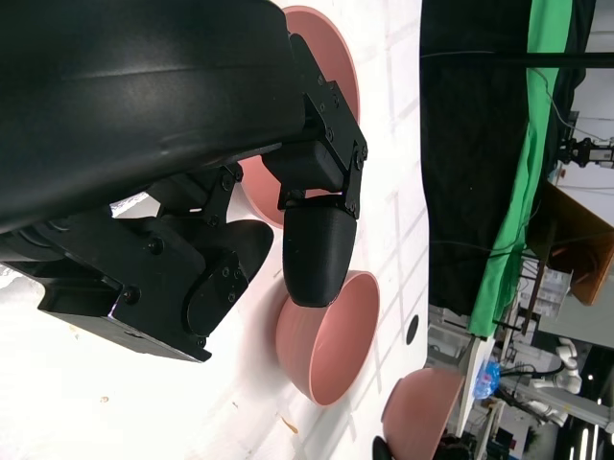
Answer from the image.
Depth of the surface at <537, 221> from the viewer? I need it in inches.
45.7 inches
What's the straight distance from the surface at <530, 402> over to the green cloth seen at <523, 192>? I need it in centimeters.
250.6 centimeters
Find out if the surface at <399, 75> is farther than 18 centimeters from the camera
yes
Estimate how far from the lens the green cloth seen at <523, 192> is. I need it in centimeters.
85.4 centimeters
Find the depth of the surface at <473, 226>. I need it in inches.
37.3 inches
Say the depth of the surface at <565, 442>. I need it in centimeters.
285.9 centimeters
